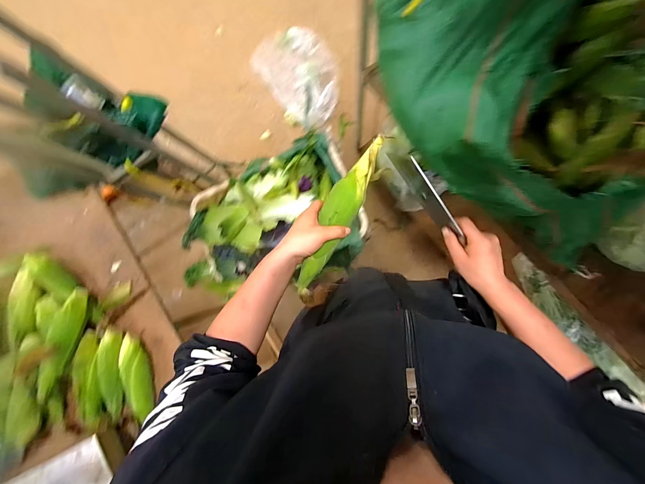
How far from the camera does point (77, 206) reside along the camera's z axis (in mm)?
799

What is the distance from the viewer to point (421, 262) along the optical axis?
1.396m

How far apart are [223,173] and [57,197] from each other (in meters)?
0.670

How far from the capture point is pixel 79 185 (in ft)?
2.625

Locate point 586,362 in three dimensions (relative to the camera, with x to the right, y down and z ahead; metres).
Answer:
(0.358, 0.163, 0.385)

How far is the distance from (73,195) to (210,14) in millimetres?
1427

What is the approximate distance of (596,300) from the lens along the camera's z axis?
2.429 feet

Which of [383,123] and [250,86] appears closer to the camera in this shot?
[383,123]

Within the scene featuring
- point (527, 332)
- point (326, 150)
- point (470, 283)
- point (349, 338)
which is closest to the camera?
point (349, 338)

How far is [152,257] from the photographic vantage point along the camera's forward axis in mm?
1518

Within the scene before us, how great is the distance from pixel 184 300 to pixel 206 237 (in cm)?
57.6

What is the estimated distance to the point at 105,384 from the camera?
724 mm

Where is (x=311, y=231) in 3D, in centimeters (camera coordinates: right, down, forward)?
(-1.8, -1.7, 48.8)

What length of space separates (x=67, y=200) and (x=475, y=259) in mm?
1036

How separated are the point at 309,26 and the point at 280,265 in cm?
157.1

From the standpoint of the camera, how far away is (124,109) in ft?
2.554

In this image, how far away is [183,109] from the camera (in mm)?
1523

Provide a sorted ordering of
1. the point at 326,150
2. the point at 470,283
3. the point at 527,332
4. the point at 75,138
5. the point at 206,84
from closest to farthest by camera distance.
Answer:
the point at 527,332
the point at 470,283
the point at 75,138
the point at 326,150
the point at 206,84

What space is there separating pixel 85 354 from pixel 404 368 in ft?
2.705

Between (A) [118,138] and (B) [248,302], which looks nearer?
(B) [248,302]

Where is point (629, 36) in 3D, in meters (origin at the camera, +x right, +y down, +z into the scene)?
(0.574, -0.383, 0.531)

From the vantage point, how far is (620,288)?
71.6cm

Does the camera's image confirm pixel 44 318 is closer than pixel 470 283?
No
